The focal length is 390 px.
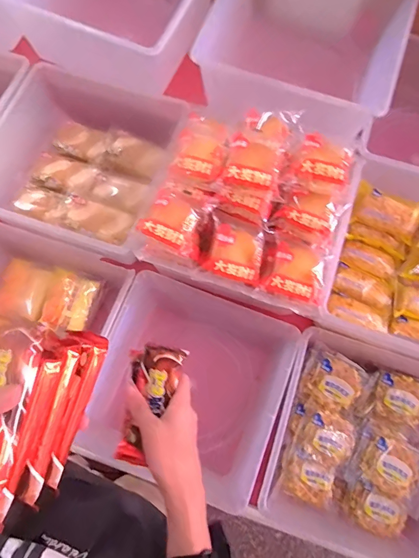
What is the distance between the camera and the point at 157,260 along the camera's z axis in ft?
1.94

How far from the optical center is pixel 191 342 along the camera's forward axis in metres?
0.78

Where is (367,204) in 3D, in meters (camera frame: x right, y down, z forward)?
(0.275, -0.129, 0.676)

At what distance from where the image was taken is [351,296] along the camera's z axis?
680 mm

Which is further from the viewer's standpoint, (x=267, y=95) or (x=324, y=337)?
(x=324, y=337)

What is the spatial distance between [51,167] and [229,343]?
0.48m

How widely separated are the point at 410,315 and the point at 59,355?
578 millimetres

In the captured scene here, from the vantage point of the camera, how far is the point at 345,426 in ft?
2.18

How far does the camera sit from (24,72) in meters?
0.69

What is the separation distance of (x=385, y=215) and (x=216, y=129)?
328 mm

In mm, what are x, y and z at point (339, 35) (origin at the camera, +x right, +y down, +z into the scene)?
(246, -463, 737)

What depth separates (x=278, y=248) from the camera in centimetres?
57.5

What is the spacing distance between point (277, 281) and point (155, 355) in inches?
7.95

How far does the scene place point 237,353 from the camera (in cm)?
74.7

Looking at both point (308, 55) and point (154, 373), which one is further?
point (308, 55)

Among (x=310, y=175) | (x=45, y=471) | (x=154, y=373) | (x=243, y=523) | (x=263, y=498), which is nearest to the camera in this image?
(x=45, y=471)

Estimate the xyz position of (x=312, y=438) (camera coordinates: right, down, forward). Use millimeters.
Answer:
(174, 267, 652)

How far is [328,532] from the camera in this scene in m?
0.65

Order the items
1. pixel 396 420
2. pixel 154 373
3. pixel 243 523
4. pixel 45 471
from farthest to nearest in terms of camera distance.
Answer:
pixel 243 523 → pixel 396 420 → pixel 154 373 → pixel 45 471

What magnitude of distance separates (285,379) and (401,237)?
12.91 inches

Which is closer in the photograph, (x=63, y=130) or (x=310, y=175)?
(x=310, y=175)

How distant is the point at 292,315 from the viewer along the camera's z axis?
0.68 metres

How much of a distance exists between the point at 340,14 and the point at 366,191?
1.118 feet
